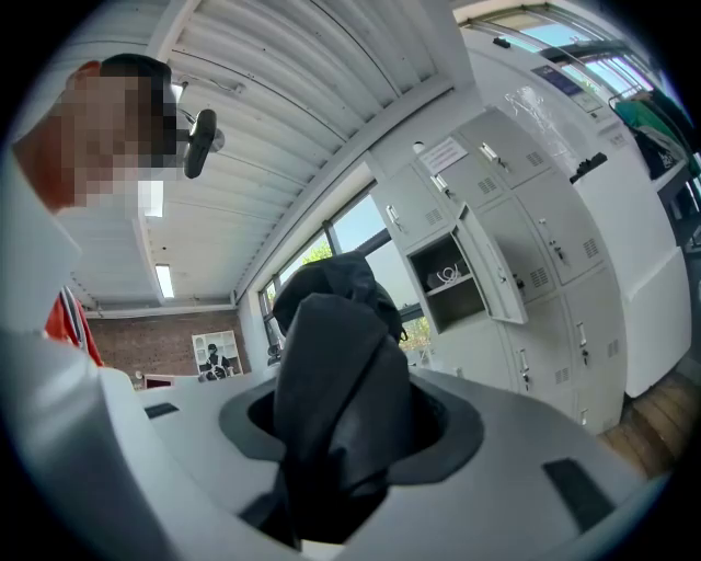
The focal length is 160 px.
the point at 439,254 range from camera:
0.97 meters
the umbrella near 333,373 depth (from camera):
0.07 meters
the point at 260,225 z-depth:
2.19 meters
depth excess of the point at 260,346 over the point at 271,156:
1.80 meters
